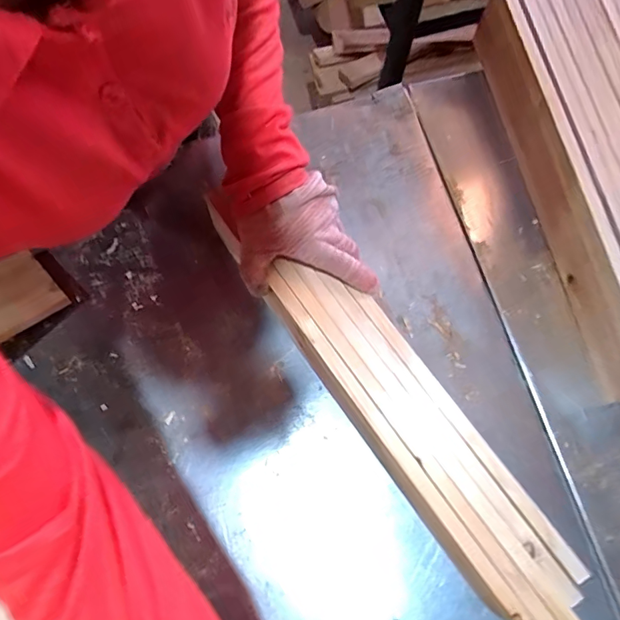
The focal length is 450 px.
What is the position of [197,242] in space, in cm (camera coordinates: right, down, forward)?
(-13.1, -7.6, 53.6)

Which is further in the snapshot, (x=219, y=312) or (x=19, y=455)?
(x=219, y=312)

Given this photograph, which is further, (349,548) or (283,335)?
(283,335)

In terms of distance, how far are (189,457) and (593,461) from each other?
1.381 ft

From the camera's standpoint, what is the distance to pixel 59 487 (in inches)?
8.85

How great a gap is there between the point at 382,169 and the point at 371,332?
24.7 cm

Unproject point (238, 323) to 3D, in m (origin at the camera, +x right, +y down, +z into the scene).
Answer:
(-0.080, 0.018, 0.503)

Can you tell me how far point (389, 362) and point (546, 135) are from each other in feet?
1.065

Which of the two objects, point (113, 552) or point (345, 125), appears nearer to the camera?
point (113, 552)

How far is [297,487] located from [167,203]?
35.9 cm

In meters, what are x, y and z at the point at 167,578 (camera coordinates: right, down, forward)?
(-0.090, 0.169, 0.265)

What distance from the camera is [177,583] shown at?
270 millimetres

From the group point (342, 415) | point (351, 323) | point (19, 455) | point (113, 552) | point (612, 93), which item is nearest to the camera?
point (19, 455)

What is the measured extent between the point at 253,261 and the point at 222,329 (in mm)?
111

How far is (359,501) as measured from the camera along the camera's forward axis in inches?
17.55

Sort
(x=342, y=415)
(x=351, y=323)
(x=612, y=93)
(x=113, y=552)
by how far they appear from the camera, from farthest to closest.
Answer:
(x=612, y=93) → (x=342, y=415) → (x=351, y=323) → (x=113, y=552)

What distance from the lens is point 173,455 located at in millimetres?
456

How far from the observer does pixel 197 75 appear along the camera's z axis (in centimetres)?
28.9

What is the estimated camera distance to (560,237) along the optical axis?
522 millimetres

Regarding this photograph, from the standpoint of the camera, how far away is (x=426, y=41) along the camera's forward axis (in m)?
1.249

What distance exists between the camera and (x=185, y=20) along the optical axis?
0.844 feet

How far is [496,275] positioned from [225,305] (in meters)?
0.313

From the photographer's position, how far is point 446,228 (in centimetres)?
55.9
